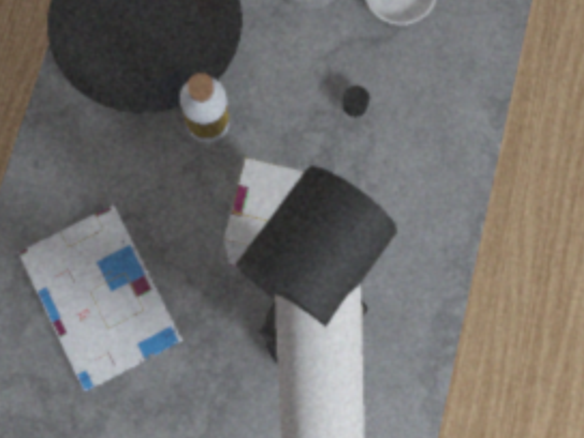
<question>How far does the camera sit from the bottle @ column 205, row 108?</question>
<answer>3.8 feet</answer>
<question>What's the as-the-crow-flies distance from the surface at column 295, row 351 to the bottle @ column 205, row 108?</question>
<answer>1.6 feet</answer>
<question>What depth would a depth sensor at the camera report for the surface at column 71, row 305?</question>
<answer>3.9 feet</answer>
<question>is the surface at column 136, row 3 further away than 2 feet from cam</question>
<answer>yes</answer>
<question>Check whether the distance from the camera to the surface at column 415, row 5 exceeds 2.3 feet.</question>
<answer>yes</answer>
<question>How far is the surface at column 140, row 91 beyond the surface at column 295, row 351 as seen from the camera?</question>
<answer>1.7 feet</answer>
